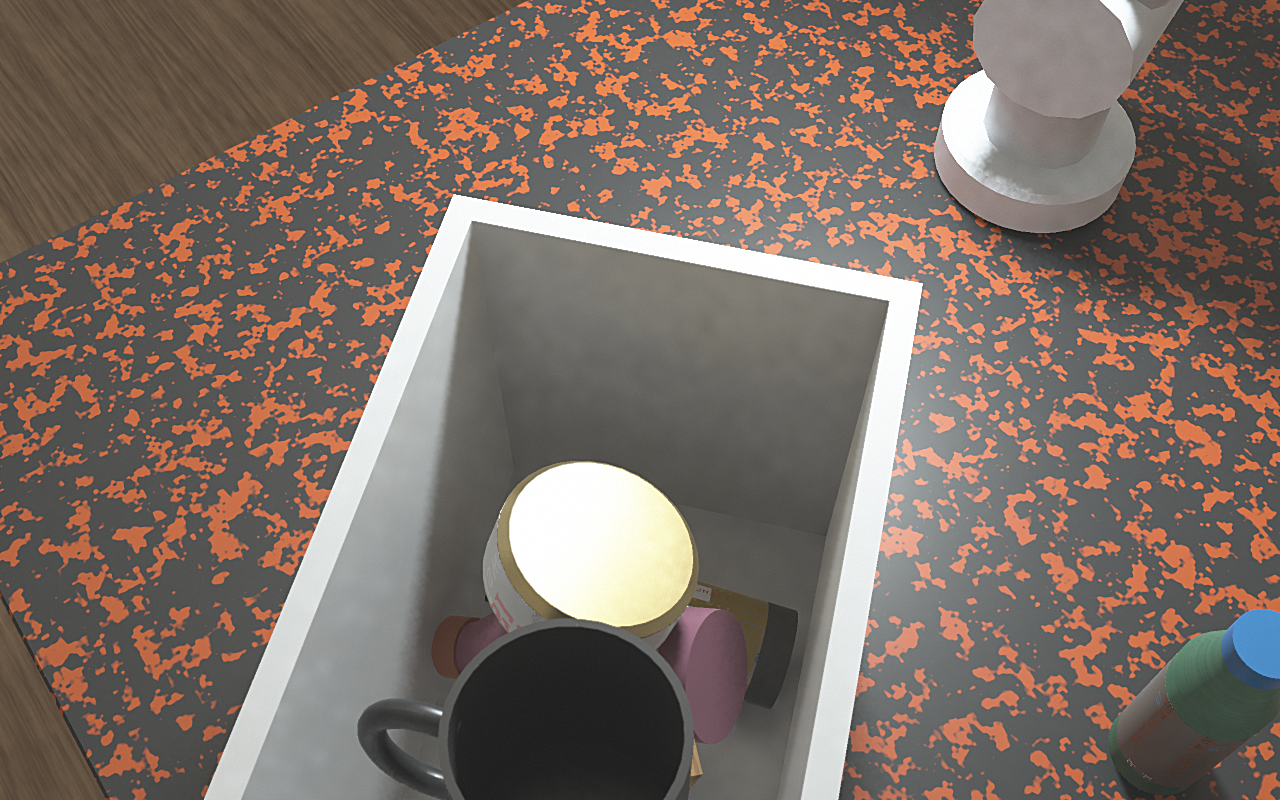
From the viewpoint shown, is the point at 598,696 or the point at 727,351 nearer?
the point at 598,696

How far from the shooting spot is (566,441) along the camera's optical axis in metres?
0.70

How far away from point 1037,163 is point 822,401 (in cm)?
29.7

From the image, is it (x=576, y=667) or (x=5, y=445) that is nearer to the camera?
(x=576, y=667)

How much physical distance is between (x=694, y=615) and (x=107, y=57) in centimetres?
195.5

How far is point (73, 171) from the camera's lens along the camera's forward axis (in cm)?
204.2

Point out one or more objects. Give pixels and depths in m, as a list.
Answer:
- mug (548,721): 0.498 m
- can (590,552): 0.528 m

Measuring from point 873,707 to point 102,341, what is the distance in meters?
0.49

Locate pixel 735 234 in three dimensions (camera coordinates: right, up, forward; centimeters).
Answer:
(6.0, 10.4, 83.3)

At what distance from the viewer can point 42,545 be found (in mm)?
721

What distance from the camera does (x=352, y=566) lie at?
49.5cm

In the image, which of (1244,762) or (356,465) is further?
(1244,762)

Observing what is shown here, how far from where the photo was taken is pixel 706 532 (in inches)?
28.38

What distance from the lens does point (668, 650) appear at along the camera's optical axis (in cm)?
54.9

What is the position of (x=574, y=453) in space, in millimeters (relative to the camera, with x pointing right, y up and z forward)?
(-35, -29, 709)

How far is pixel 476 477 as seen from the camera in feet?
2.16

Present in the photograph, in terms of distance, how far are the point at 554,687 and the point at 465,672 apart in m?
0.06

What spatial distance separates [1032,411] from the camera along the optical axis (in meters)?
0.76
